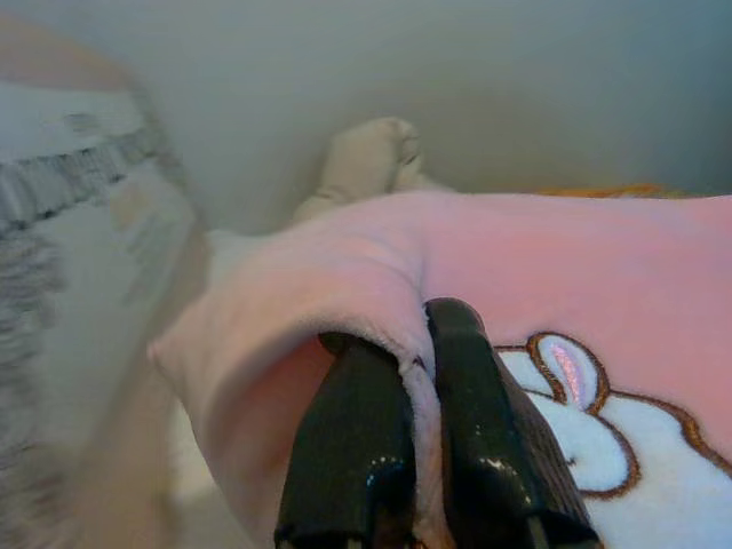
Question: Which is closer: the spot at pixel (x=519, y=368), the spot at pixel (x=24, y=370)?
Answer: the spot at pixel (x=519, y=368)

Question: How much more distant than the spot at pixel (x=701, y=386) is the spot at pixel (x=174, y=472), in centimetres? Roughly is fine. Don't use digits.
Answer: thirty-six centimetres

Question: Check: the spot at pixel (x=480, y=356) nearer than 5 centimetres to camera? True or false?
Answer: false

Question: Relative to the camera, is the spot at pixel (x=169, y=503) farther off than the spot at pixel (x=585, y=317)? True or false?
Answer: true

Question: how far the spot at pixel (x=169, y=503) from the spot at pixel (x=585, y=317)
Measure in centimetres. Roughly is fine. Don't use digits.
Answer: forty-four centimetres

Question: Could you tell me how far apart the spot at pixel (x=174, y=472) and the spot at pixel (x=24, y=370) really are, in centimetres? Roughly is fine. Don't use digits.
Answer: eighteen centimetres

